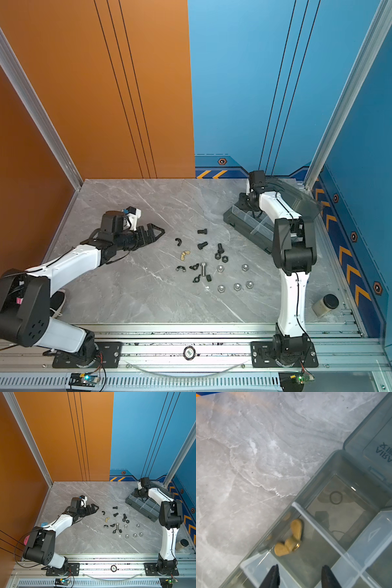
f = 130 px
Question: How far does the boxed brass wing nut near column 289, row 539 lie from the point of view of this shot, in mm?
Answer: 147 mm

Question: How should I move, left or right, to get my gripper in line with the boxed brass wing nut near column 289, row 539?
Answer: left

